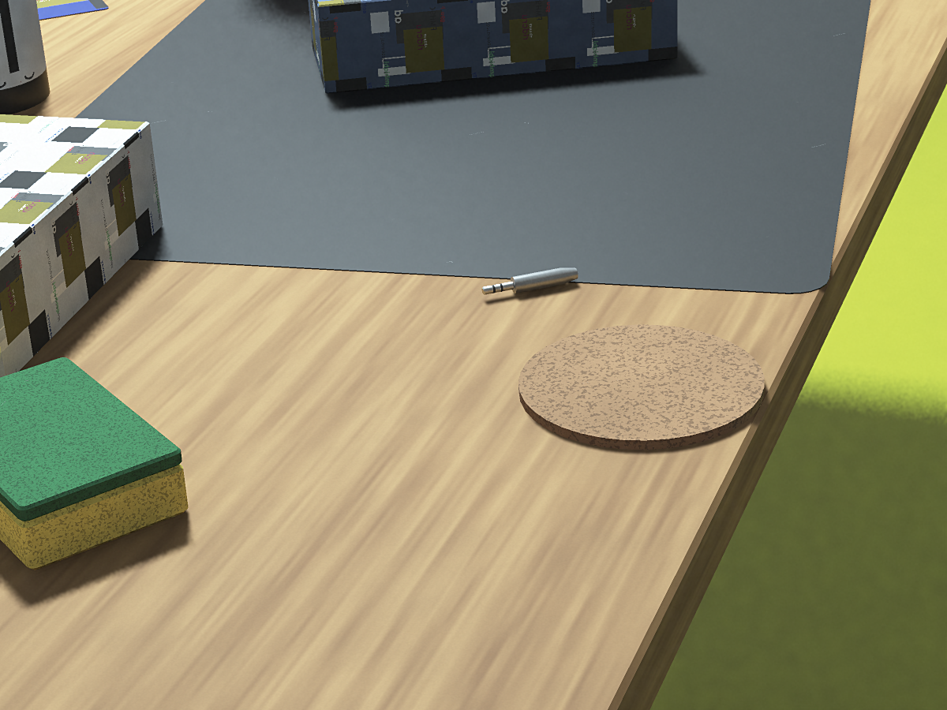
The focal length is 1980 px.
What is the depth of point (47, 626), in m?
0.65
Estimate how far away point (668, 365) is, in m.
0.78
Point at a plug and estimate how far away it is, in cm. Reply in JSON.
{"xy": [534, 281], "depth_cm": 85.3}
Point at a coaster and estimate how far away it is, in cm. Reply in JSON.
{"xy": [641, 386], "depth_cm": 76.7}
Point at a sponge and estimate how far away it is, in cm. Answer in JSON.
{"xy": [78, 465], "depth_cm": 68.9}
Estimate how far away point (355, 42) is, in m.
1.08
